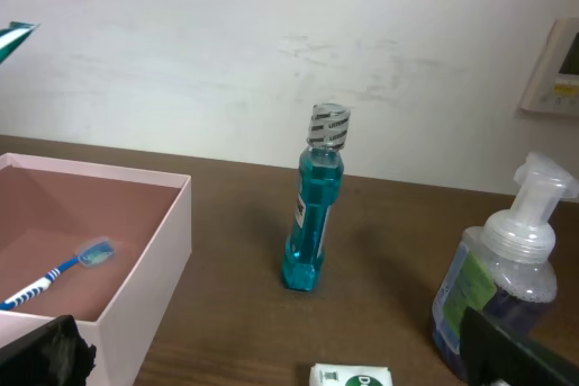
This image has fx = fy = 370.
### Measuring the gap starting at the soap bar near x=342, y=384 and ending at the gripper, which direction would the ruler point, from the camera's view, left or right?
Left.

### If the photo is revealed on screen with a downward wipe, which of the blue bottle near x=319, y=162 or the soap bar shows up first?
The blue bottle.

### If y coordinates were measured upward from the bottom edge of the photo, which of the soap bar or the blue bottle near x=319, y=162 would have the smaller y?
The soap bar.

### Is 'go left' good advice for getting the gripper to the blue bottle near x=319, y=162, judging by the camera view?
No.

